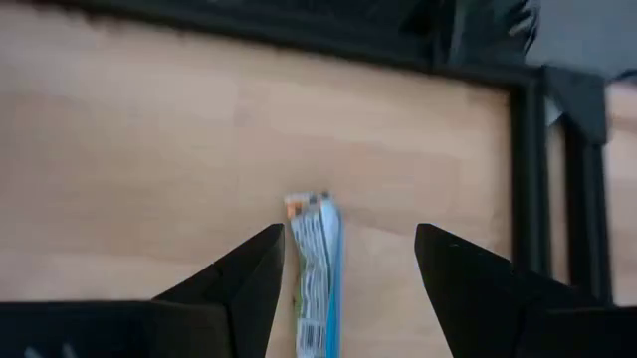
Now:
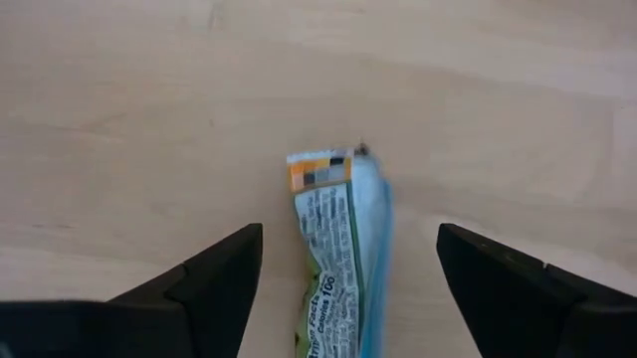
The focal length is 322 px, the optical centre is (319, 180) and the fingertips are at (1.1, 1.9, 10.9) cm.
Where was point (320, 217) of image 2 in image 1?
[306, 231]
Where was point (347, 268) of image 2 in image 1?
[322, 256]
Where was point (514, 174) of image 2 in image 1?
[408, 200]
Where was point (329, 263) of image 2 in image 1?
[311, 256]
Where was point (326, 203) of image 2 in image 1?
[308, 223]
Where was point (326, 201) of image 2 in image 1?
[308, 222]
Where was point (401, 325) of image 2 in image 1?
[351, 289]
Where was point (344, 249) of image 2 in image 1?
[319, 247]
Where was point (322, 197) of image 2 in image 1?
[306, 220]
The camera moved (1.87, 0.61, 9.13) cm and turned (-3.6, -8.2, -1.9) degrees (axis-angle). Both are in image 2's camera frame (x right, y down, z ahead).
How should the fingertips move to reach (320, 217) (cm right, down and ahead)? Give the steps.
In image 1: (306, 231)
Lens distortion: small
Without the rotation = (306, 231) rotated by (3.6, 8.2, 1.9) degrees = (351, 211)
Shift in x = 351 − 320 = 31 px
Pixels from centre = 351 − 319 = 32 px
Depth = (focal length × move right − pixels from centre × move ahead) / shift = (322 × 1.87 − 32 × 9.13) / 31 = (602.14 − 292.16) / 31 = 309.98 / 31 = 10.0 cm
Right of the camera = (x − centre x) × depth / focal length = (320 − 319) × 10.0 / 322 = 0.0 cm
Down from the camera = (y − centre y) × depth / focal length = (217 − 180) × 10.0 / 322 = 1.1 cm
From the fingertips = (right, down, depth) − fingertips = (0.0, 1.1, 10.0) − (1.1, 1.9, 10.9) = (-1.1, -0.8, -0.9) cm
Is that point where the fingertips would close? yes
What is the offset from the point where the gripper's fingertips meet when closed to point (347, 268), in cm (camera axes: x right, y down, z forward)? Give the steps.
In image 1: (322, 256)
Lens distortion: small
Without the rotation = (322, 256) rotated by (3.6, 8.2, 1.9) degrees = (366, 236)
Shift in y = 236 − 268 = -32 px
Pixels from centre = 236 − 180 = 56 px
Depth = (focal length × move down − pixels from centre × move ahead) / shift = (322 × 0.61 − 56 × 9.13) / (-32) = (196.42 − 511.28) / (-32) = -314.86 / (-32) = 9.8 cm
Right of the camera = (x − centre x) × depth / focal length = (347 − 319) × 9.8 / 322 = 0.9 cm
Down from the camera = (y − centre y) × depth / focal length = (268 − 180) × 9.8 / 322 = 2.7 cm
From the fingertips = (right, down, depth) − fingertips = (0.9, 2.7, 9.8) − (1.1, 1.9, 10.9) = (-0.2, 0.8, -1.1) cm
Is that point where the fingertips would close? yes
